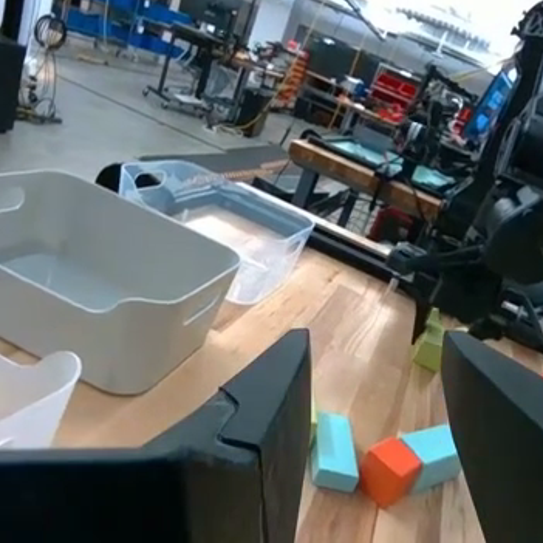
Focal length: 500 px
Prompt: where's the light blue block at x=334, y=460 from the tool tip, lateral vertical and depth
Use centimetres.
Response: left 1.7 centimeters, down 18.4 centimeters, forward 18.0 centimeters

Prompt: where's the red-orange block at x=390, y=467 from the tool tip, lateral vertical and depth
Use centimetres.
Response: right 2.1 centimeters, down 18.4 centimeters, forward 17.3 centimeters

